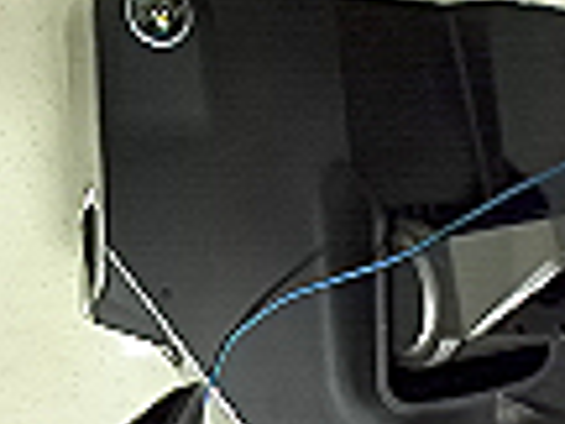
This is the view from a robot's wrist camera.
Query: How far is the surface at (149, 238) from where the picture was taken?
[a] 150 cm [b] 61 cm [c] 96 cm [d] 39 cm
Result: d
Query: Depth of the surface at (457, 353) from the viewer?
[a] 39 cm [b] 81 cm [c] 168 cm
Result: a
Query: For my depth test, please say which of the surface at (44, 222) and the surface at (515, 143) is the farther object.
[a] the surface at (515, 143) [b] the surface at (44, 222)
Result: b
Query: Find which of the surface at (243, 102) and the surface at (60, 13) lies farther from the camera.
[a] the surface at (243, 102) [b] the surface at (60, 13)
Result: b
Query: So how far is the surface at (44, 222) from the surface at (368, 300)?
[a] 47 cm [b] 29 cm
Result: a
